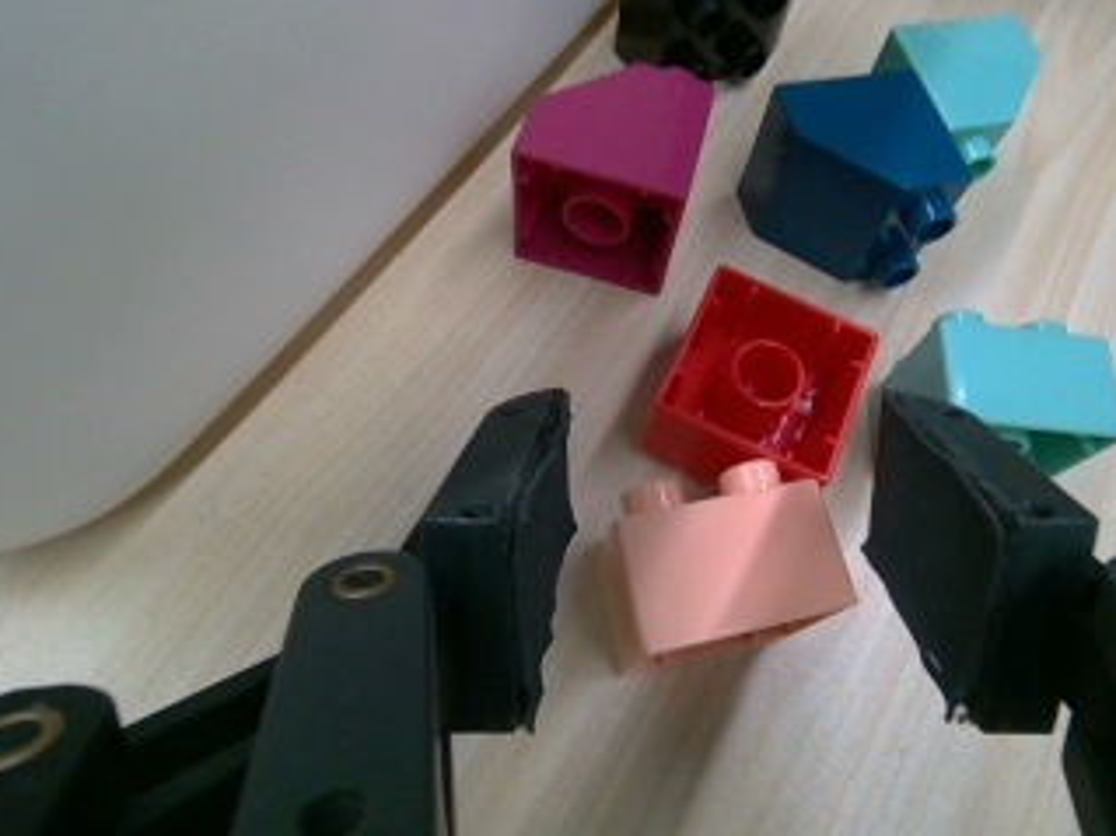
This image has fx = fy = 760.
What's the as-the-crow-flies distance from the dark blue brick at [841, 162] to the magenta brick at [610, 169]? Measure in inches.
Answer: approximately 2in
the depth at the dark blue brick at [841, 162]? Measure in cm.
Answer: approximately 14cm
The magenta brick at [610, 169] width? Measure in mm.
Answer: approximately 32mm
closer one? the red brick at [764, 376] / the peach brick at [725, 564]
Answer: the peach brick
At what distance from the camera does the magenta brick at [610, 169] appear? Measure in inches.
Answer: approximately 5in
